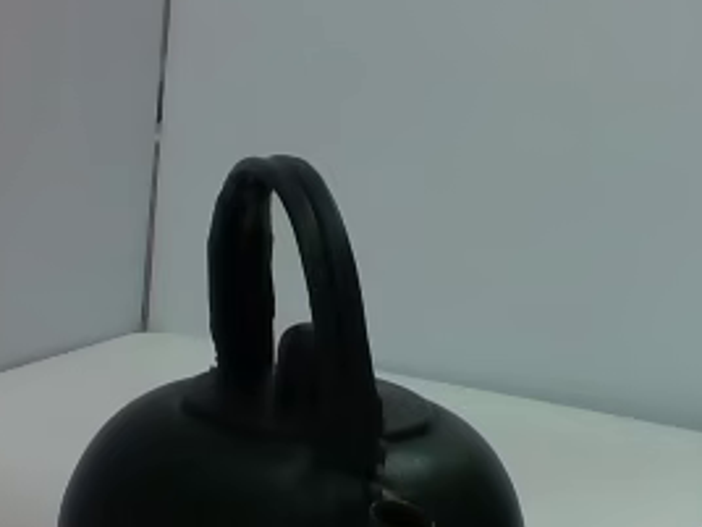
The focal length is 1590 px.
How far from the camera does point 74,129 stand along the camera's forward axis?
2.709 feet

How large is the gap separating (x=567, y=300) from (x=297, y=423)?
44.6 cm

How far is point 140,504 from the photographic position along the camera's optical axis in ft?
1.37

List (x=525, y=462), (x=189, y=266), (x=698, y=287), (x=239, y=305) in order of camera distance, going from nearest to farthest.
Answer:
(x=239, y=305) < (x=525, y=462) < (x=698, y=287) < (x=189, y=266)

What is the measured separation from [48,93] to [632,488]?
1.122 feet

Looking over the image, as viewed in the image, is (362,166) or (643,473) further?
(362,166)

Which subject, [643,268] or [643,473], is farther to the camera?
[643,268]

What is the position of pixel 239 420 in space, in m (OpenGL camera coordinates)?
(-0.030, -0.042, -0.426)

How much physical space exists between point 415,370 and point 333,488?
0.49 m

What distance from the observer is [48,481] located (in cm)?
63.8

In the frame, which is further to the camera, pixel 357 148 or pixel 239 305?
pixel 357 148

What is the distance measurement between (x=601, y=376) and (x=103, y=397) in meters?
0.26

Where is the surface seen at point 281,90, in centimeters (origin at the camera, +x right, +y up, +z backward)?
(-3.8, 9.4, -88.1)

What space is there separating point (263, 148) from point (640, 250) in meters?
0.22

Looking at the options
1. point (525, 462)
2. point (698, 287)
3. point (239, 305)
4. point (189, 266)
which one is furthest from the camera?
point (189, 266)

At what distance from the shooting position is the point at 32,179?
0.80 m

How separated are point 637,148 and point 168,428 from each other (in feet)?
1.47

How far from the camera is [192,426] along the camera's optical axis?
0.43 metres

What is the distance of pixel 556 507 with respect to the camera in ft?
2.19

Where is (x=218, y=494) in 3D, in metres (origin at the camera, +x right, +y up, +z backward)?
(-0.034, -0.059, -0.406)

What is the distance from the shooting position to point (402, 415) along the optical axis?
43.5cm

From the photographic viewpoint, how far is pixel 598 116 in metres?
0.82

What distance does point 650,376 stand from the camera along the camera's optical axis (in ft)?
2.75
